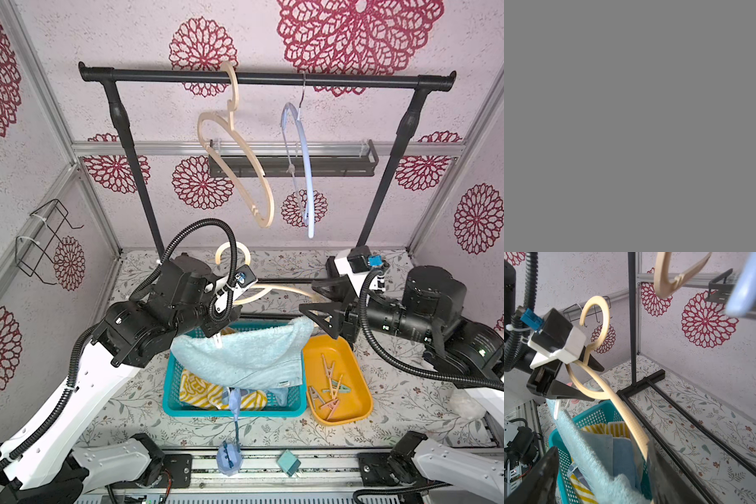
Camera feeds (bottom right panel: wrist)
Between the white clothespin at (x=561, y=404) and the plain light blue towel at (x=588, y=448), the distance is 8.8 centimetres.
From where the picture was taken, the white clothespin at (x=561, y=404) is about 23.5 centimetres away.
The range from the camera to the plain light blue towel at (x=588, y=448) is 20.1 centimetres.
